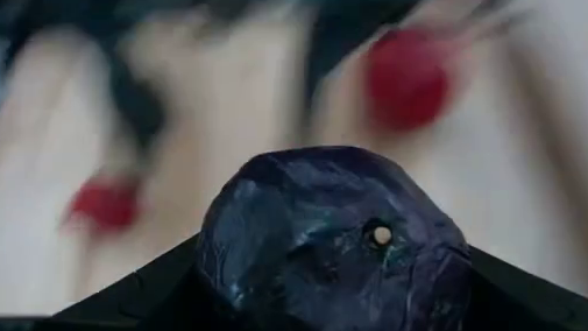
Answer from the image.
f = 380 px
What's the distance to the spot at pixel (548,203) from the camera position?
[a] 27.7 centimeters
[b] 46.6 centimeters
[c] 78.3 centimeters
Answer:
a
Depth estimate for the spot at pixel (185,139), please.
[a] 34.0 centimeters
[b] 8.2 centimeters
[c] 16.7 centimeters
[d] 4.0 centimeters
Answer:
a
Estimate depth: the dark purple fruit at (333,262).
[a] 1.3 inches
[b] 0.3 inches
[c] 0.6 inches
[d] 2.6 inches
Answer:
d
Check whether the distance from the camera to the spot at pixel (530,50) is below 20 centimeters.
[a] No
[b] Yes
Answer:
a
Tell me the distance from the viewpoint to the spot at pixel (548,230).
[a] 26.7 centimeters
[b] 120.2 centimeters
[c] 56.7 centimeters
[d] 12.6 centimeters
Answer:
a
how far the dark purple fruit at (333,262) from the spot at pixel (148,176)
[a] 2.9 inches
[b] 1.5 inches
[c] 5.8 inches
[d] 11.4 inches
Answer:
d
